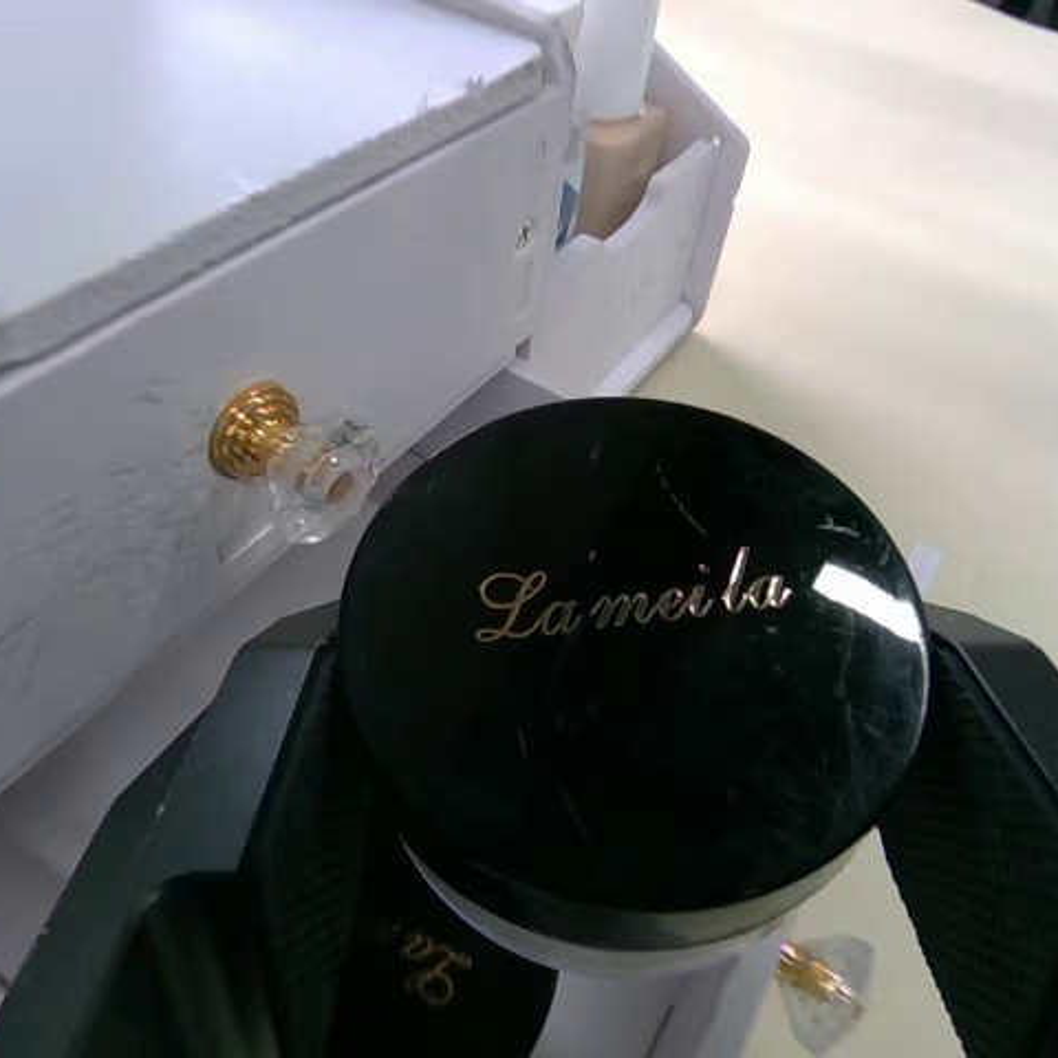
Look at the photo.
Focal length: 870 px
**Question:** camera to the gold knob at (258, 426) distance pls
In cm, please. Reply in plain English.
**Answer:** The gold knob at (258, 426) appears at a camera distance of 10.8 cm.

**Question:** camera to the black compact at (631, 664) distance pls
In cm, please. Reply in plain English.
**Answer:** The black compact at (631, 664) appears at a camera distance of 7.1 cm.

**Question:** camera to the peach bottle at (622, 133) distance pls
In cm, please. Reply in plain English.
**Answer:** The peach bottle at (622, 133) appears at a camera distance of 22.3 cm.

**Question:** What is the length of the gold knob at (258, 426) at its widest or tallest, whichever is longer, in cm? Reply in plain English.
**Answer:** Along its longest axis, the gold knob at (258, 426) measures 1.4 cm.

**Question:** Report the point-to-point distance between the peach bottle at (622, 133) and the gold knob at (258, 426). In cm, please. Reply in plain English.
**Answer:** The estimated distance from the gold knob at (258, 426) to the peach bottle at (622, 133) is 15.7 cm.

